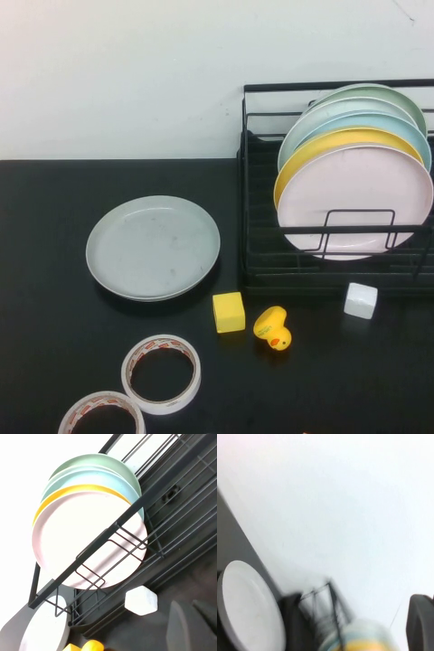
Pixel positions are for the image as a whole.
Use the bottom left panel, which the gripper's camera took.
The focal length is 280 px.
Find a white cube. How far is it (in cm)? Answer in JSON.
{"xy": [142, 600], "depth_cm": 41.7}
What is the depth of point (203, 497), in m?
0.450
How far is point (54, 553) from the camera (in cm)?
48.9
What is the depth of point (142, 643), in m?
0.410
